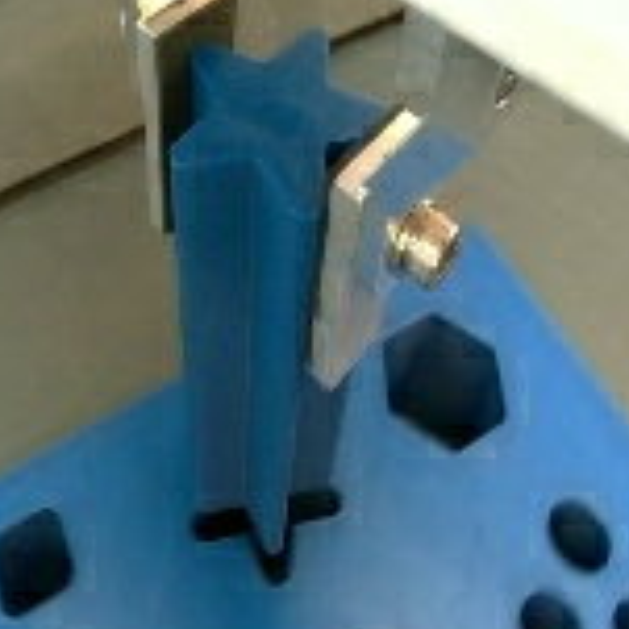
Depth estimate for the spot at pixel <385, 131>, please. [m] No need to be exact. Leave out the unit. 0.11
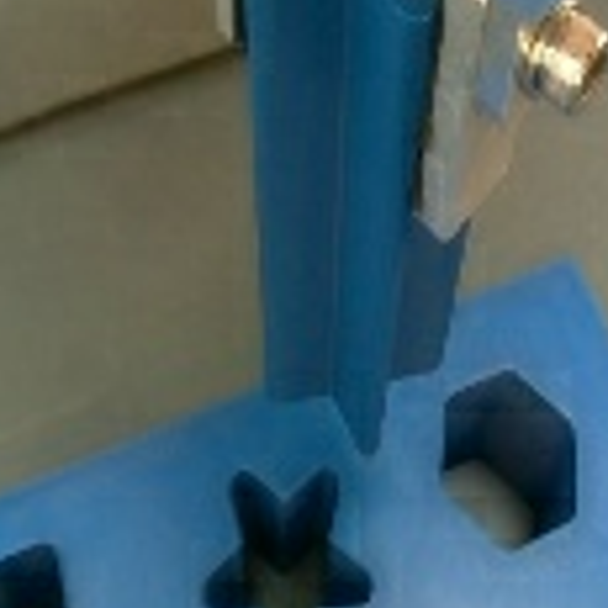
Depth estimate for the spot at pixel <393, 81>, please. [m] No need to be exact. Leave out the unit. 0.12
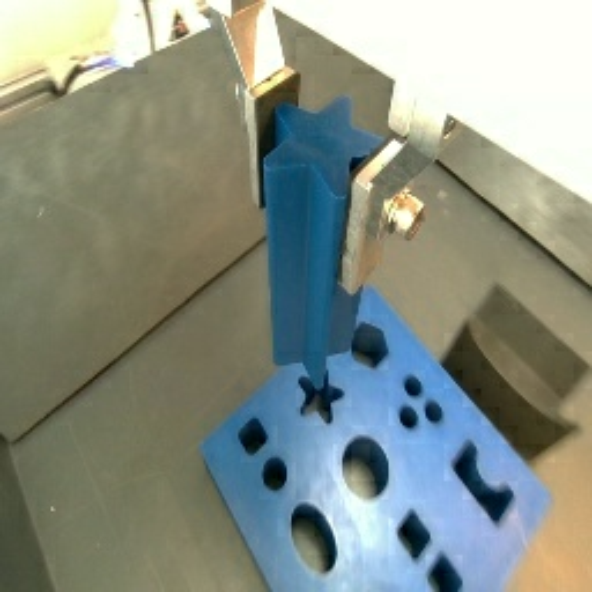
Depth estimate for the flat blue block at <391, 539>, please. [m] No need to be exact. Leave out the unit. 0.31
